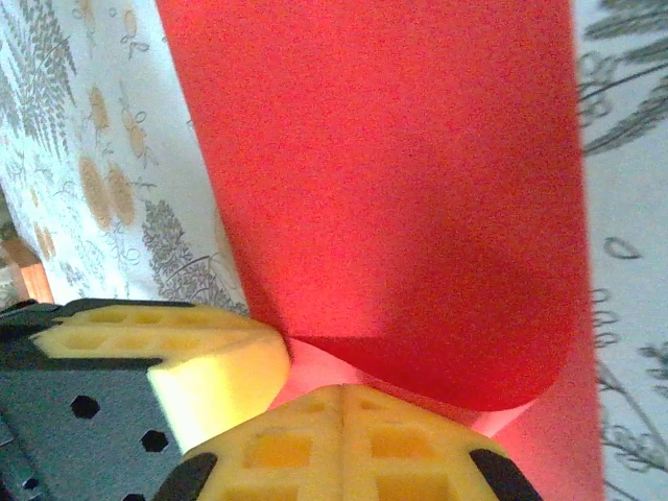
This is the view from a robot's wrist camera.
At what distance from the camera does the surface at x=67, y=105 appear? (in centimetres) 21.3
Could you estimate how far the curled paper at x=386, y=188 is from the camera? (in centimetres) 8.2
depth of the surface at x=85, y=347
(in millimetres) 106
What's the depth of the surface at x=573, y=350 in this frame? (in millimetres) 65
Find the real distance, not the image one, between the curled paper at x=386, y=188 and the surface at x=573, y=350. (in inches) 1.7
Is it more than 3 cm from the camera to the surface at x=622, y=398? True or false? true
